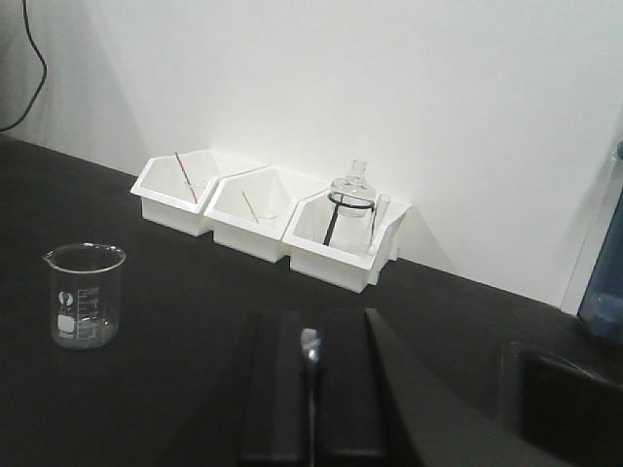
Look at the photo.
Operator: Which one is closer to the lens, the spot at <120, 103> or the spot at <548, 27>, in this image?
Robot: The spot at <548, 27>, I think.
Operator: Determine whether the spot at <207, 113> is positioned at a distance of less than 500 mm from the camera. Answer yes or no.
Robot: no
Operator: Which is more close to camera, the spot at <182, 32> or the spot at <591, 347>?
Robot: The spot at <591, 347> is the nearer one.
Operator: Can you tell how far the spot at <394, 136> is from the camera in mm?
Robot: Roughly 892 mm from the viewpoint.
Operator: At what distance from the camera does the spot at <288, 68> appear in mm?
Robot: The depth is 949 mm.
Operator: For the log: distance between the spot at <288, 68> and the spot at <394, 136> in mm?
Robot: About 252 mm apart.
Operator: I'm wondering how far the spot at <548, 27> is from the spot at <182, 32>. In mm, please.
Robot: 706 mm or so.
